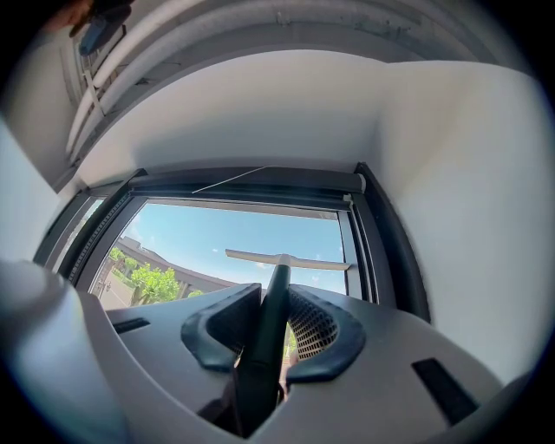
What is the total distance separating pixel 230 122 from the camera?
295 millimetres

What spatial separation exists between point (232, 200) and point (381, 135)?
37.9 cm

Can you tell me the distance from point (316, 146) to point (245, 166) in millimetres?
219

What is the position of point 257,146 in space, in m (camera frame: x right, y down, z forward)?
(-0.050, -0.208, 0.341)

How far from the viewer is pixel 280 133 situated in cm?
30.6

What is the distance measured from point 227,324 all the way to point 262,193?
255 millimetres

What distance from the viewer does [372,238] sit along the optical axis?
196 mm

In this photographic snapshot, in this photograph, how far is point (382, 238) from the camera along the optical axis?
0.626 ft

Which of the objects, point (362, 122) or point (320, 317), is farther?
point (362, 122)

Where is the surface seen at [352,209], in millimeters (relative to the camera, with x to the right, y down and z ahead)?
(168, -22, 259)

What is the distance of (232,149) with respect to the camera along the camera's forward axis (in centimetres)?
35.7

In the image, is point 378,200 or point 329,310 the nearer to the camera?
point 329,310

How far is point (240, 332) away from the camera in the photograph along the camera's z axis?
71mm

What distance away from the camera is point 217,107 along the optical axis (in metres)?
0.263

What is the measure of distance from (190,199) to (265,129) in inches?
10.94

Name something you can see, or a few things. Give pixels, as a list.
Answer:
- squeegee [284, 258]
- window glass [234, 230]

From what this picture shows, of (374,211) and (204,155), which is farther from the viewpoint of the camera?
(204,155)

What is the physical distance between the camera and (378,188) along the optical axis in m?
0.237
